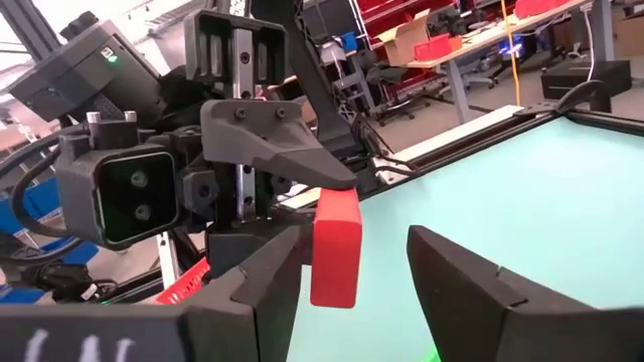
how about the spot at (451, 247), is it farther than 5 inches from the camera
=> No.
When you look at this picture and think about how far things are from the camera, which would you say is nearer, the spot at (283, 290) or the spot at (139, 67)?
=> The spot at (283, 290).
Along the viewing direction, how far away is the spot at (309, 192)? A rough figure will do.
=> Roughly 26 inches.
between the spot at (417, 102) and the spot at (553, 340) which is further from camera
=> The spot at (417, 102).
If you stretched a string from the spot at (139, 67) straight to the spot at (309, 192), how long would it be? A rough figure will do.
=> Roughly 18 inches.
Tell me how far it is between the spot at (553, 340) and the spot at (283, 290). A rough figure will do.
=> Roughly 2 inches.
